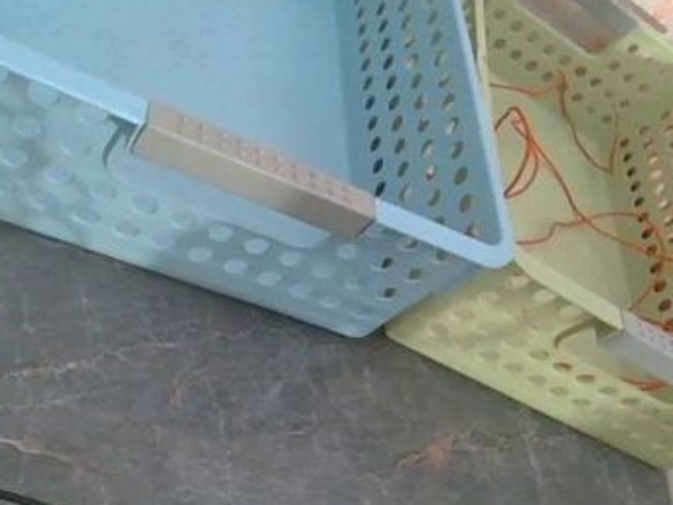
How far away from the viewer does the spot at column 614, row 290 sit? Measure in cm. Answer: ~49.7 cm
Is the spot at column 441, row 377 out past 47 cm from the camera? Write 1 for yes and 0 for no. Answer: 0
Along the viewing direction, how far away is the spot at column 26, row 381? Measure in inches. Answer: ~9.4 in
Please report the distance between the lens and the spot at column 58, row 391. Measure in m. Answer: ~0.244 m
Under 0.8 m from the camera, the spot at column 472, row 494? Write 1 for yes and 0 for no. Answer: 1
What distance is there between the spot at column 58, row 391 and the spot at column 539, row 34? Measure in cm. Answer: ~41.8 cm
